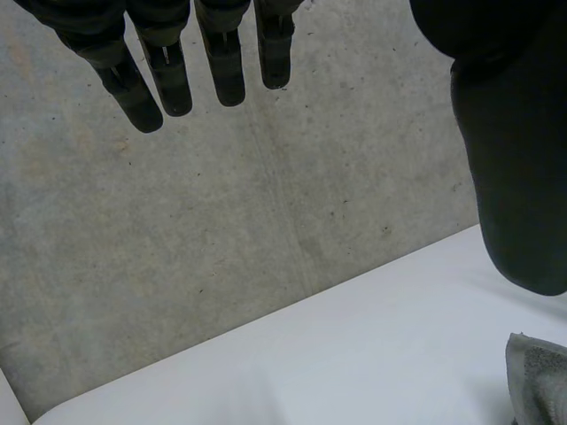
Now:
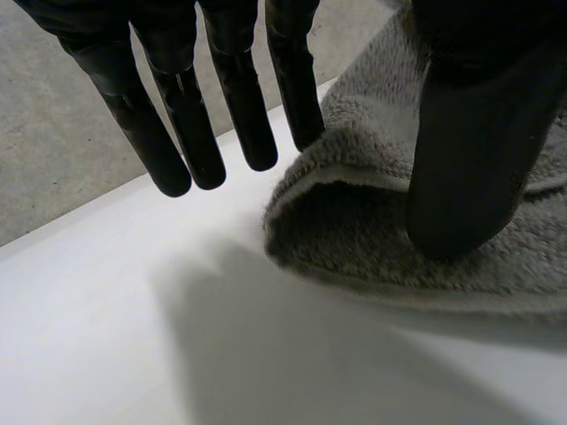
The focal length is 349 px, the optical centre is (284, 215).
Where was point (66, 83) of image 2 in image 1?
[258, 230]
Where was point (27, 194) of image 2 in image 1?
[214, 309]
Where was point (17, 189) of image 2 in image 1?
[209, 305]
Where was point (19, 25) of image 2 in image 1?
[238, 191]
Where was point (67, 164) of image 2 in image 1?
[246, 289]
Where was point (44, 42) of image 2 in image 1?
[251, 202]
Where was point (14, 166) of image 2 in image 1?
[212, 288]
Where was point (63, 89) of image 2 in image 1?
[255, 235]
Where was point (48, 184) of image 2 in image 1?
[229, 303]
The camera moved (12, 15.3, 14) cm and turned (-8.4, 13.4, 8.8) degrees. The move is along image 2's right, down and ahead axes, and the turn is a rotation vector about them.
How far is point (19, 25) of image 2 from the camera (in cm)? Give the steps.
Same point in image 1: (238, 191)
Lens distortion: small
Without the rotation = (238, 191) rotated by (8.4, -13.4, -8.8) degrees = (141, 150)
Parallax in y = 150 - 25 = 125 px
Pixels from centre = 150 - 215 = -65 px
Depth = (focal length * move down - pixels from centre * move ahead) / parallax = (349 * 15.3 - (-65) * 14) / 125 = (5339.7 - (-910)) / 125 = 6249.7 / 125 = 50.0 cm
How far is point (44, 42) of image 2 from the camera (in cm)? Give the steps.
Same point in image 1: (251, 202)
Lens distortion: small
Without the rotation = (251, 202) rotated by (8.4, -13.4, -8.8) degrees = (158, 160)
Parallax in y = 160 - 42 = 118 px
Pixels from centre = 160 - 215 = -55 px
Depth = (focal length * move down - pixels from centre * move ahead) / parallax = (349 * 15.3 - (-55) * 14) / 118 = (5339.7 - (-770)) / 118 = 6109.7 / 118 = 51.8 cm
